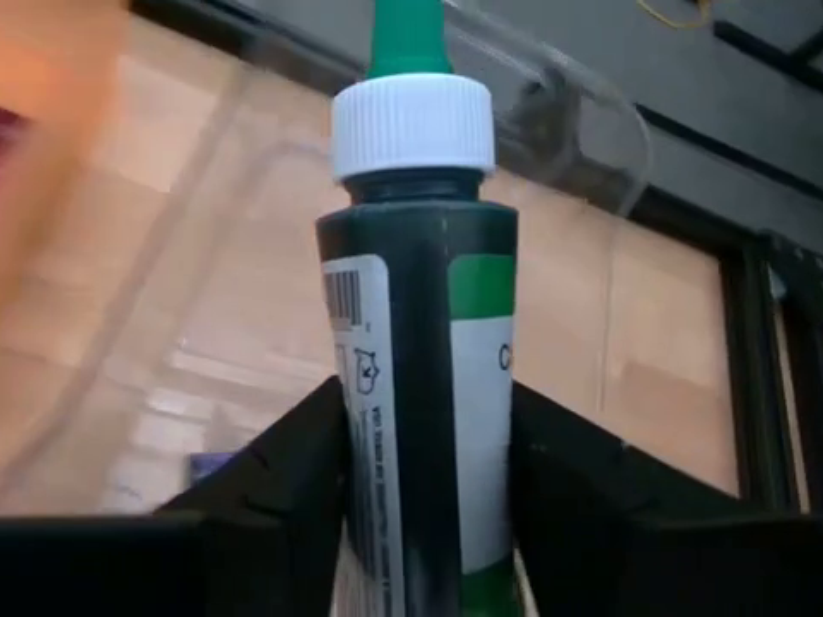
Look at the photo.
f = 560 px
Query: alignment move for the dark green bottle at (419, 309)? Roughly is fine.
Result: left by 4 millimetres and up by 28 millimetres
